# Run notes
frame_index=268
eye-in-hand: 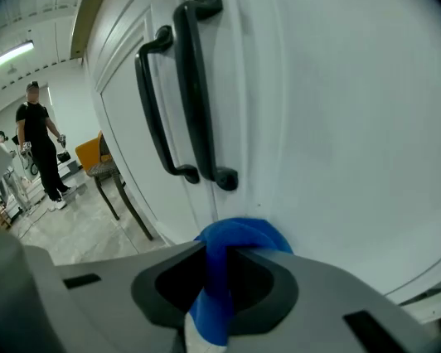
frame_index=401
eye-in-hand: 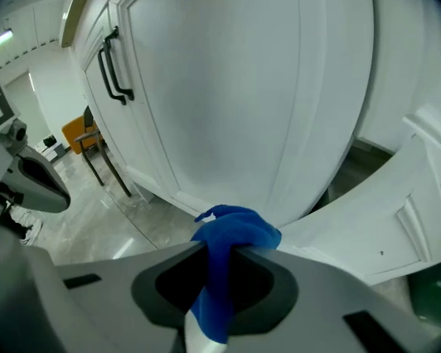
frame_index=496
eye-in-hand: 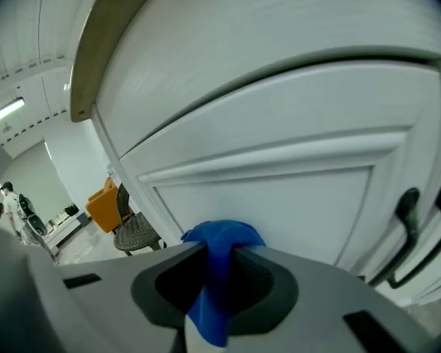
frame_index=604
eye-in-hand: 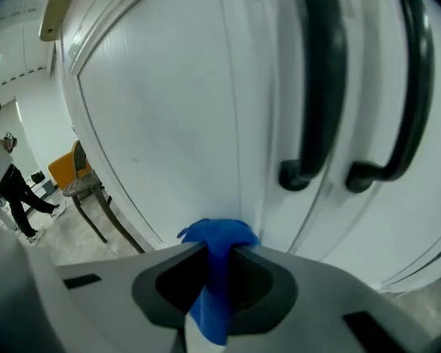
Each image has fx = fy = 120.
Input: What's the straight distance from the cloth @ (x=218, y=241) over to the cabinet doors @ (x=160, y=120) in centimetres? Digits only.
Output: 10
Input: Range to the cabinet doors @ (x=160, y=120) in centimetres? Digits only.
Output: 8
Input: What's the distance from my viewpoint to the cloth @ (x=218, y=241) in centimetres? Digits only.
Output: 10
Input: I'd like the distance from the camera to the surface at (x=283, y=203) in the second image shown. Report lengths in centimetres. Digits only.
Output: 15
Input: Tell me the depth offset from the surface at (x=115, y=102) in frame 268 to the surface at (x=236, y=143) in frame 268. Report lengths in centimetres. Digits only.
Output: -6
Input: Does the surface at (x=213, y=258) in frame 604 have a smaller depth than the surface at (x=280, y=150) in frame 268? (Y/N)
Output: N
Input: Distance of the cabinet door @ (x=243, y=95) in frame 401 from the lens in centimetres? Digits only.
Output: 10
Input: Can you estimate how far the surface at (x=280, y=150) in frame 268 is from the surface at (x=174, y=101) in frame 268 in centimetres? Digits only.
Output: 8
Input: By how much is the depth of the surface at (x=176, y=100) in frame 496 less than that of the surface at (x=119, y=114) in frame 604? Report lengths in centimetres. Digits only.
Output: 2
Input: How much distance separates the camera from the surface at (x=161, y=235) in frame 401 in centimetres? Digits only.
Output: 48
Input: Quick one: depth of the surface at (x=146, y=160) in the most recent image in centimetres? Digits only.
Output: 11
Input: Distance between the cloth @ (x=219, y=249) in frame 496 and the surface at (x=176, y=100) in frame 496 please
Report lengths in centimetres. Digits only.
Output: 11
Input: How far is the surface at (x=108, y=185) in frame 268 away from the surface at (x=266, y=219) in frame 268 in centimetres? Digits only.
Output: 168
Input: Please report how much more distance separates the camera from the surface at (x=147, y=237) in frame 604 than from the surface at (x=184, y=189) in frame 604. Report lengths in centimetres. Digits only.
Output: 18
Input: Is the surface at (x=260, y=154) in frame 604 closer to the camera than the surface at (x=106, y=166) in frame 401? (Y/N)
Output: Y
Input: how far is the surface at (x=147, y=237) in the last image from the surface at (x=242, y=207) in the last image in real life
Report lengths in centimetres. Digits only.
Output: 33
